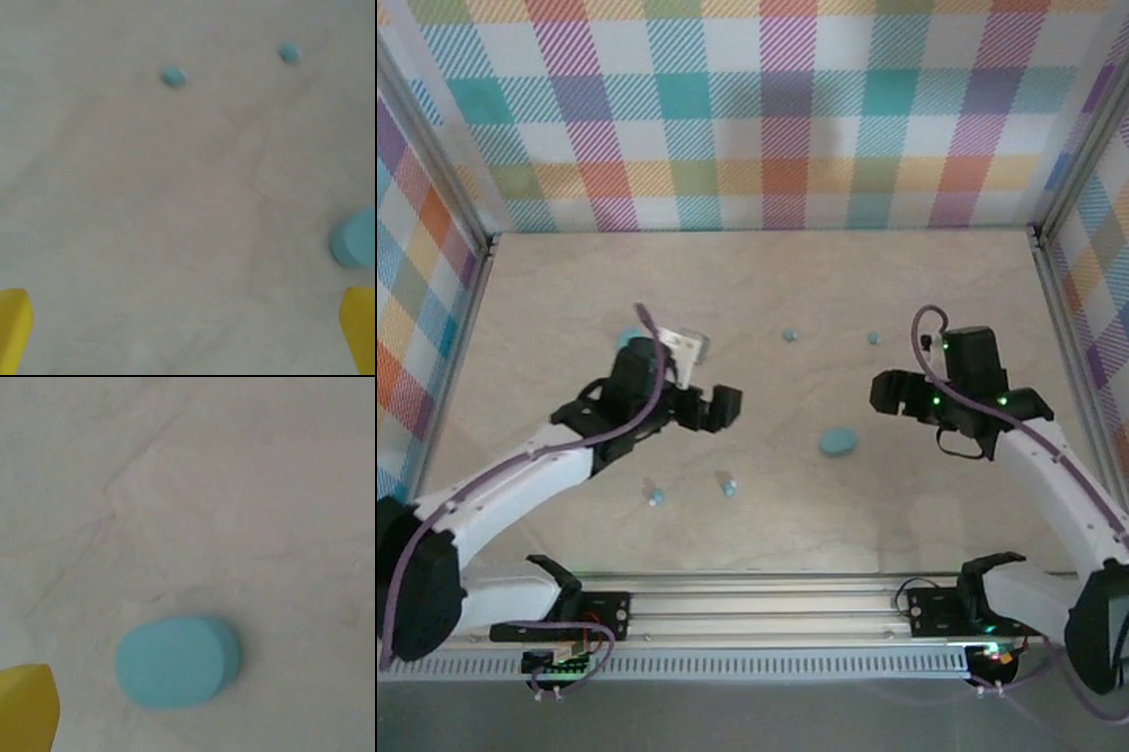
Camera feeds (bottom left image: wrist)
Estimate the case at [179, 660]'s real width, not how big it looks in the image.
40 mm wide.

Whats the length of the case at [179, 660]
About 61 mm, I think.

